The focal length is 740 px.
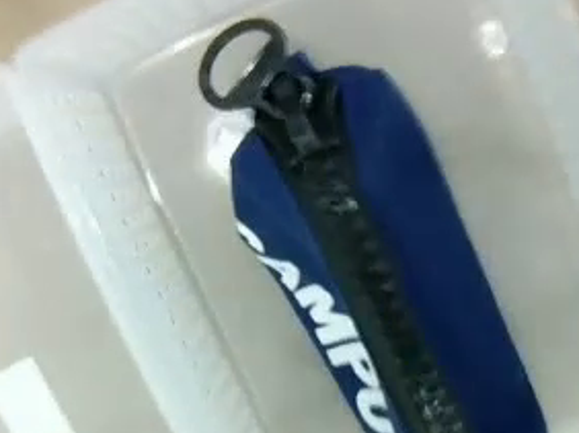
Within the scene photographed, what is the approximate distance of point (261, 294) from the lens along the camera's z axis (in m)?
0.367

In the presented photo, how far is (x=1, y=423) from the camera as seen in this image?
0.384 meters

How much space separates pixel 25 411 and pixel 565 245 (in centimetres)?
29.8

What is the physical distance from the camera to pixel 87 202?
0.298m

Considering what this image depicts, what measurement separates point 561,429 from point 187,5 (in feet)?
0.904

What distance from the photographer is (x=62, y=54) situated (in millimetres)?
303

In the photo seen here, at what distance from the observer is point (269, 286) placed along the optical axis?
36.6 centimetres

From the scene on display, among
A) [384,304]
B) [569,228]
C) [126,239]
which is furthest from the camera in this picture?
[569,228]

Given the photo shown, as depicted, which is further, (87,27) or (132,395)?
(132,395)

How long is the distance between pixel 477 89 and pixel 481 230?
69 millimetres

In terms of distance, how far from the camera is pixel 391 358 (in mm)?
270

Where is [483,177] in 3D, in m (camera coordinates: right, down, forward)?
(0.093, -0.020, 0.352)

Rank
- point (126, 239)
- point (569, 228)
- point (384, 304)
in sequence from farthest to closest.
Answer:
point (569, 228) > point (126, 239) > point (384, 304)

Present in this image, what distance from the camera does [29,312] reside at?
377 millimetres

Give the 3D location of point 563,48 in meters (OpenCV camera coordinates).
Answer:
(0.111, -0.071, 0.287)

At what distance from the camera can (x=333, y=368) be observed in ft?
1.130

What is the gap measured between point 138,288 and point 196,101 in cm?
10.1

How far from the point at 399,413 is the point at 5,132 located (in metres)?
0.237

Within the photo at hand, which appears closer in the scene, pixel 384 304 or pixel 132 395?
pixel 384 304

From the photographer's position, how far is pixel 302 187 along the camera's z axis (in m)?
0.271

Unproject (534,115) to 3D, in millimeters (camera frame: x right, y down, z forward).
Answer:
(116, -50, 343)

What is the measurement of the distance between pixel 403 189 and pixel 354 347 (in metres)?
0.076
